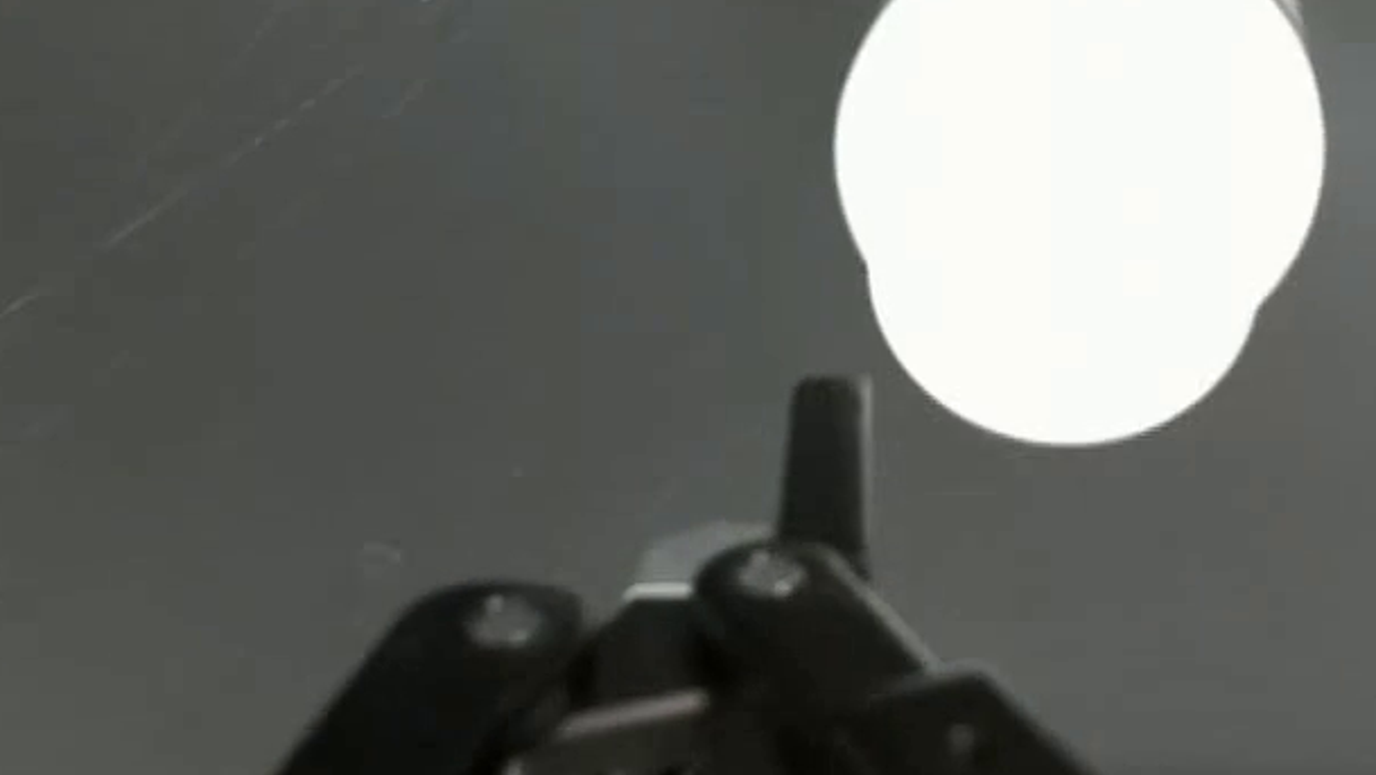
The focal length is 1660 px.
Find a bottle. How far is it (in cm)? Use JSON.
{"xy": [1085, 109], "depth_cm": 17.8}
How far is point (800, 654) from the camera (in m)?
0.111
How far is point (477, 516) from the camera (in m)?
0.324
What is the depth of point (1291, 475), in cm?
29.4
